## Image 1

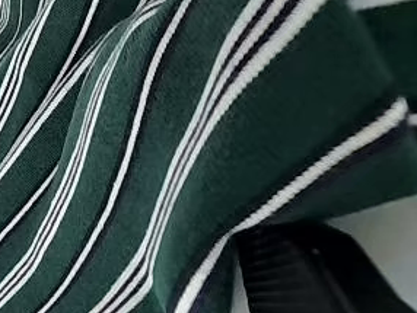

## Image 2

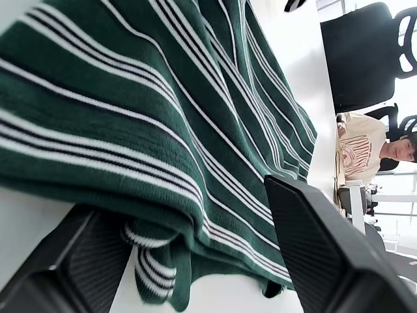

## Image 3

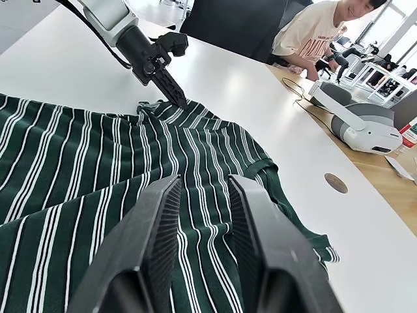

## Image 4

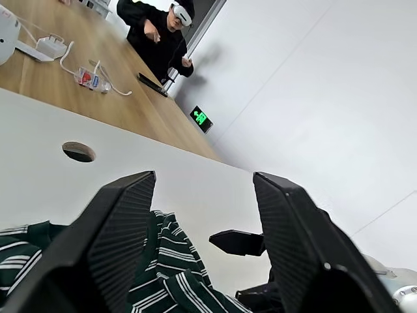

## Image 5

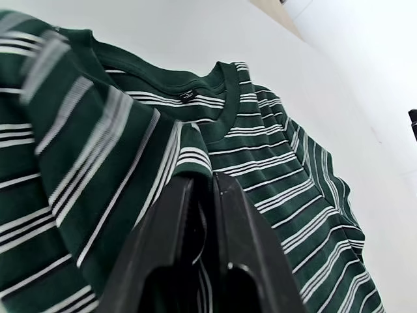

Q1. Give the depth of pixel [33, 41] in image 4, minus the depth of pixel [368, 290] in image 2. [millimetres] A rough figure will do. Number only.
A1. 431

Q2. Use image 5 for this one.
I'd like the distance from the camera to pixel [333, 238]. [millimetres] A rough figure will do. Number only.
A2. 202

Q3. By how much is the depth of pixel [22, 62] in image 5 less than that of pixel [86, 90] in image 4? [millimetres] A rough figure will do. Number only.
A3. 409

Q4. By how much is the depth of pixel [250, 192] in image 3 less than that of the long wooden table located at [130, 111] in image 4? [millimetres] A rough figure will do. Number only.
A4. 500

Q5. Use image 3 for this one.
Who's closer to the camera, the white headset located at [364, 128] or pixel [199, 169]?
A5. pixel [199, 169]

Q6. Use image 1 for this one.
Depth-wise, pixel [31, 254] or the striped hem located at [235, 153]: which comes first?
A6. striped hem located at [235, 153]

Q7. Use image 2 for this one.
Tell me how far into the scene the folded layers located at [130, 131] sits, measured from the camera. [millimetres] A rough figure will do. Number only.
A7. 71

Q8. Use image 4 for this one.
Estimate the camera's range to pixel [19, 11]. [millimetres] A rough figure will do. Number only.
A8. 557

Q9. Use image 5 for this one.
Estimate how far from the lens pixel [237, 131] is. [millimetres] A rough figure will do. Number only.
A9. 182

